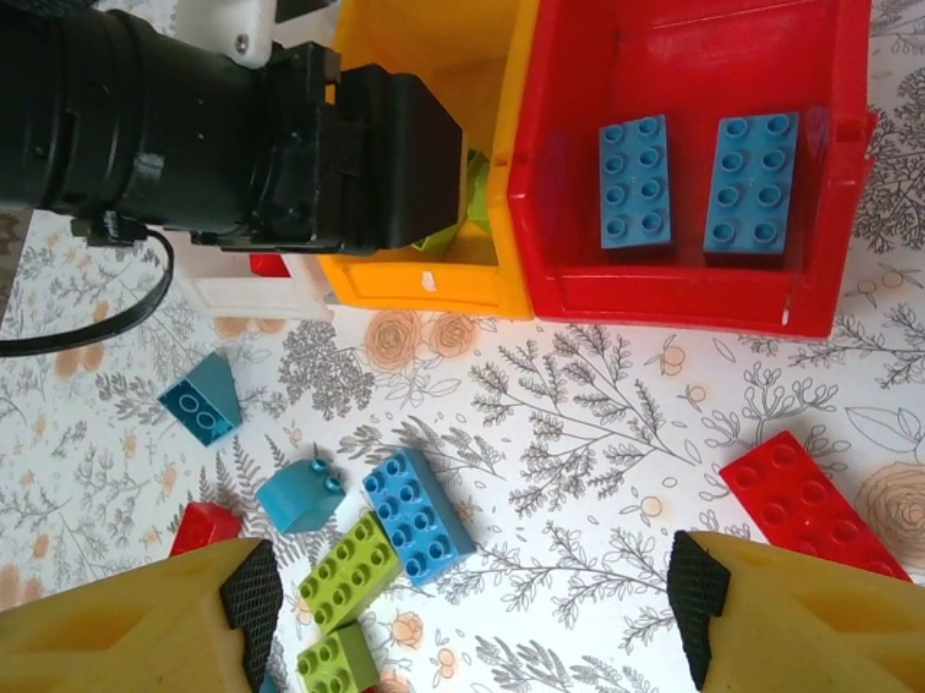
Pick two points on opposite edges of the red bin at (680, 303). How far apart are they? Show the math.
Physical span ≈ 12.3 cm
Edge pixels: (513, 155), (867, 171)
Apparent span = sqrt((867 - 513)^2 + (171 - 155)^2) = 354 px
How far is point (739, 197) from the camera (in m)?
0.24
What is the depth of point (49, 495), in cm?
47.8
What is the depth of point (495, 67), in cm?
34.2
